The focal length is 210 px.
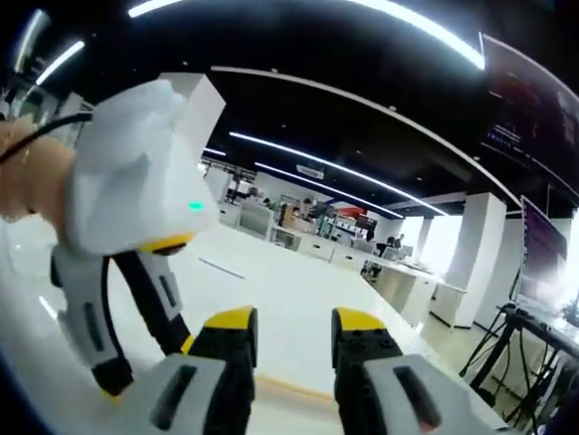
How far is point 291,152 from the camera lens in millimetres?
4588

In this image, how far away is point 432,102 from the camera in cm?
188.6

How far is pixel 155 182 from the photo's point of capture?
0.068 metres

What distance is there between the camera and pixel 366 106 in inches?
99.80

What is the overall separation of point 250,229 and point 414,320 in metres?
2.537

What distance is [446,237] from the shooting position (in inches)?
156.24

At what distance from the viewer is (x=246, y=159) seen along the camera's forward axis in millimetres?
4653

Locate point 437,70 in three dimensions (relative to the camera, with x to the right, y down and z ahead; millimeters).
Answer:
(1562, -1587, 1383)

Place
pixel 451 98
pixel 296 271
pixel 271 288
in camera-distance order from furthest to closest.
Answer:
pixel 451 98 → pixel 296 271 → pixel 271 288

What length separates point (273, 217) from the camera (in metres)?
2.180

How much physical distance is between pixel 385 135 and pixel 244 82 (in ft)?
8.182

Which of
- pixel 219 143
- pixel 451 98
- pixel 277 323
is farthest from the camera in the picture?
pixel 219 143

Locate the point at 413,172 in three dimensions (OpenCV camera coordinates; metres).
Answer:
(2.576, -0.942, 3.752)

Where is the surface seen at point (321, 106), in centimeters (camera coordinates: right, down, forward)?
(50.0, -175.8, 294.1)

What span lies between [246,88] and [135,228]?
12.233 ft

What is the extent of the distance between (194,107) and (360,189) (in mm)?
3822

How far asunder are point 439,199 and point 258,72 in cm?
465.3

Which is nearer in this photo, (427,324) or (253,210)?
(253,210)

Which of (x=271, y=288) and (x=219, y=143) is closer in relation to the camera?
(x=271, y=288)

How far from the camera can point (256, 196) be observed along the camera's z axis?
15.441ft

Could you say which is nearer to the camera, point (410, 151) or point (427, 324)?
point (427, 324)

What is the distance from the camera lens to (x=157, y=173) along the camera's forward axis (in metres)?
0.069

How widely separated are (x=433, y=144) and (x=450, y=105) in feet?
3.116
